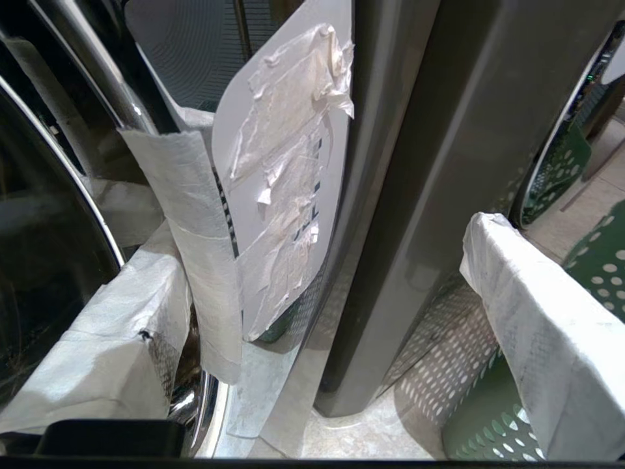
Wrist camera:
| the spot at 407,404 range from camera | 65.8 centimetres |
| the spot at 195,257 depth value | 9.6 centimetres |
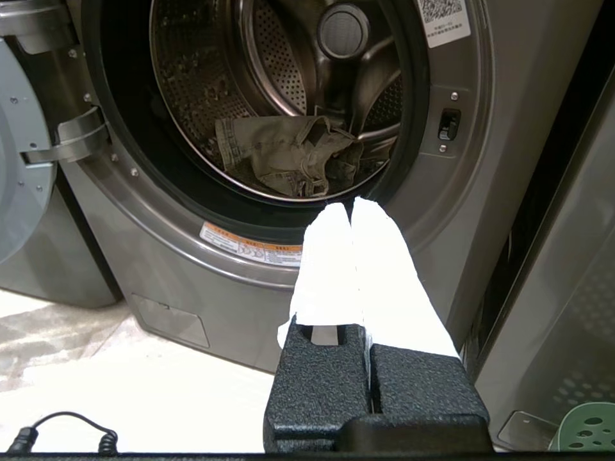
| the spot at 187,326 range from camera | 81.8 centimetres |
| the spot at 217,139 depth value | 71.2 centimetres |
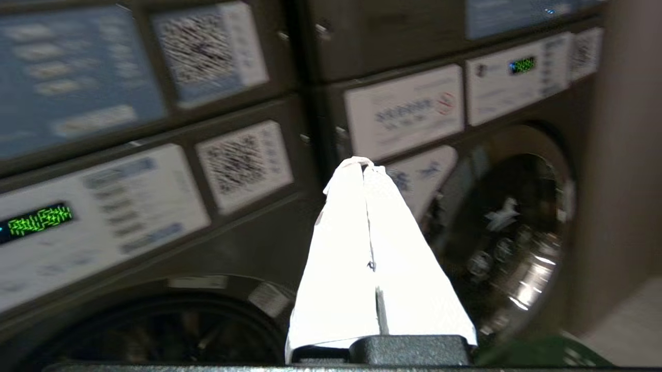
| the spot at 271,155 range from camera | 44.5 centimetres |
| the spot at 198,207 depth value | 40.4 centimetres |
